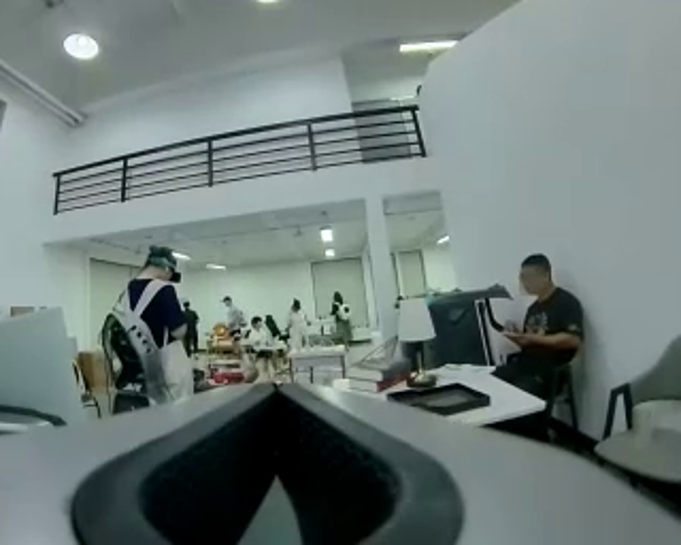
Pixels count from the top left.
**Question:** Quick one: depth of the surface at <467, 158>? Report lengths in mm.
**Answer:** 3089 millimetres

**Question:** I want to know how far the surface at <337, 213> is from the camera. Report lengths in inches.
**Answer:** 182 inches

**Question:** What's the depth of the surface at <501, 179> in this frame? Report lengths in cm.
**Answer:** 257 centimetres

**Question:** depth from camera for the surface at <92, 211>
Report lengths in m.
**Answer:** 4.06 metres

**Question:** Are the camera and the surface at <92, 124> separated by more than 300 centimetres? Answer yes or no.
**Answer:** yes

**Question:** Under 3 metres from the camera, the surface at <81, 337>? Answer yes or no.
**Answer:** no

